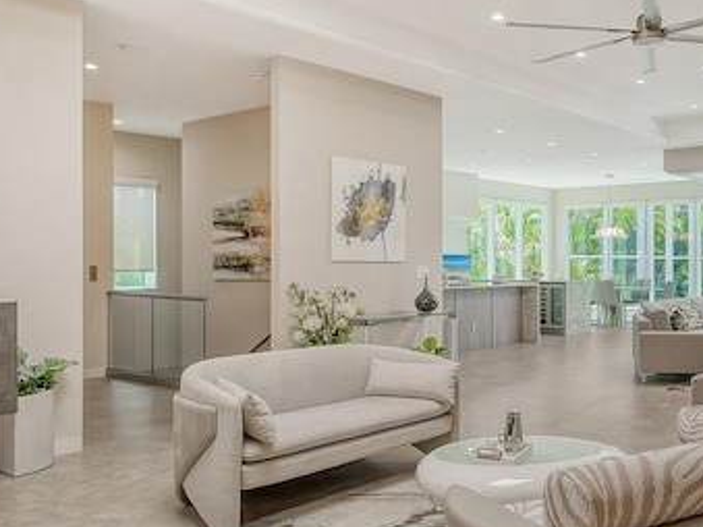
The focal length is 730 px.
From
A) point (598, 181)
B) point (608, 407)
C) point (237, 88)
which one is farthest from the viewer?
point (598, 181)

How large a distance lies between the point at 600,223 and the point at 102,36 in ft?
43.3

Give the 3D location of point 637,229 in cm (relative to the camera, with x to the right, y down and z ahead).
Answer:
(652, -78, 1595)

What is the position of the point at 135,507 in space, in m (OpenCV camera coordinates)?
(-1.12, 1.30, 4.14)

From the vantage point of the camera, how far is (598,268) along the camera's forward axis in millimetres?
16792

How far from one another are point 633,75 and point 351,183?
341 centimetres

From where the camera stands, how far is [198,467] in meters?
3.79

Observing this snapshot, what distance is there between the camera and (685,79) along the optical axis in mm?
7599

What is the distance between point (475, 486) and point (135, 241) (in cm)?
798

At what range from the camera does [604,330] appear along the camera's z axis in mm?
13418

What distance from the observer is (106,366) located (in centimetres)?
890

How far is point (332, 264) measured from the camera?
6.74 metres

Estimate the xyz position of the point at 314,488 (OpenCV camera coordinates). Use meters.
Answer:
(-0.20, 1.31, 4.37)

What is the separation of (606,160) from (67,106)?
9480 millimetres

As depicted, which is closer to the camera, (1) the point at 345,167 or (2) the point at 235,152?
(1) the point at 345,167

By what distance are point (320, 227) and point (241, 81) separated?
5.96 feet

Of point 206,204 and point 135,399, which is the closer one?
point 135,399

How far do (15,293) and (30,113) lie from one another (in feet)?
3.85

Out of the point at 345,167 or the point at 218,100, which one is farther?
the point at 218,100

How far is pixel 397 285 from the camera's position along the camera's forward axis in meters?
7.32

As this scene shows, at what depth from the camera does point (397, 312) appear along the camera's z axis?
731cm

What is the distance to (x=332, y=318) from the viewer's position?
6.29m

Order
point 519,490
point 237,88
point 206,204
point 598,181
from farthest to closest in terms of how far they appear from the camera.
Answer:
point 598,181 → point 206,204 → point 237,88 → point 519,490
